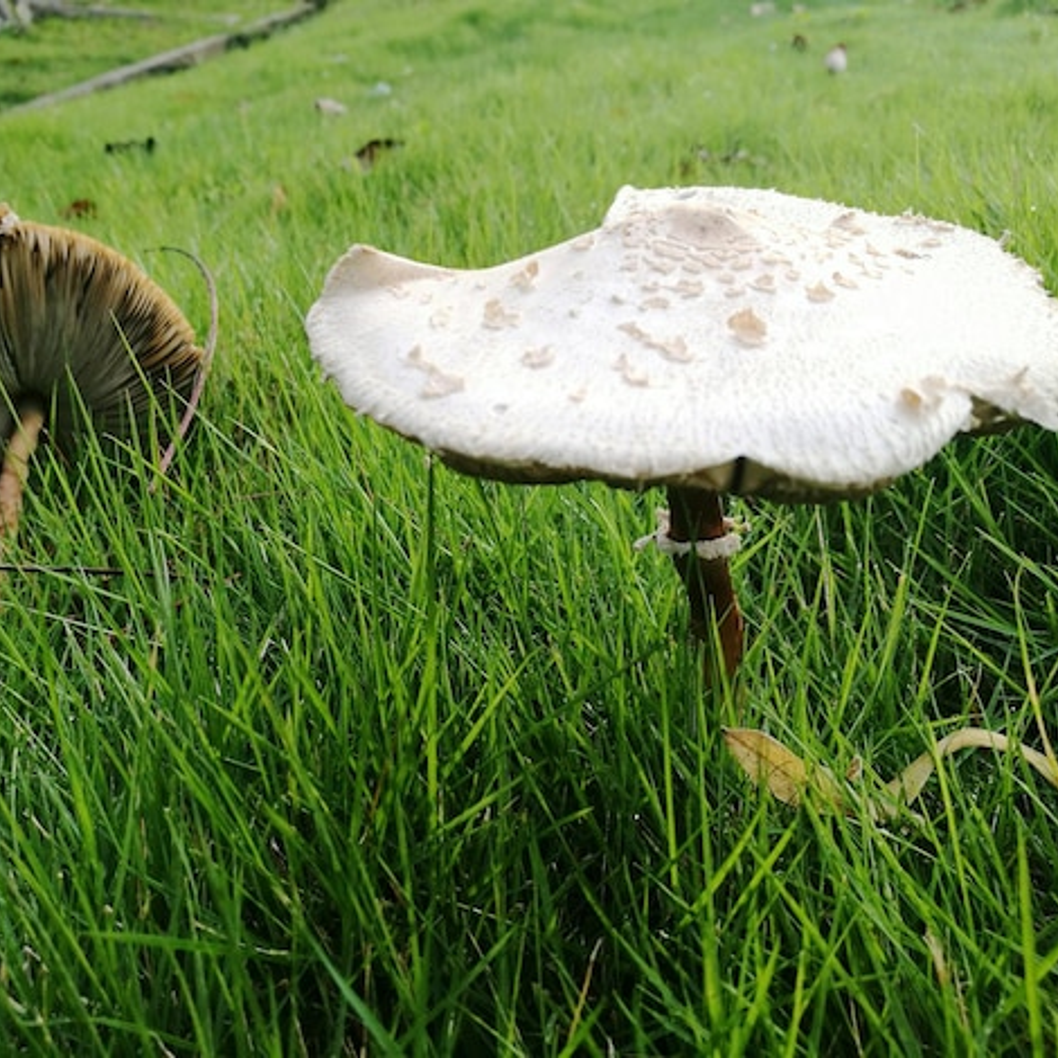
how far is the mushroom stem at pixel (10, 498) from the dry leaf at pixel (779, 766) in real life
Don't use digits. Thirty centimetres.
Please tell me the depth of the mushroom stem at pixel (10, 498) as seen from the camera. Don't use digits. Fifty-three centimetres.
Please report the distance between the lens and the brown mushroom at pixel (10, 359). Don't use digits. Fifty-six centimetres.
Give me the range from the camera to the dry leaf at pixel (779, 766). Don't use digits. Thirty-six centimetres.
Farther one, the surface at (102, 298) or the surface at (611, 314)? The surface at (102, 298).
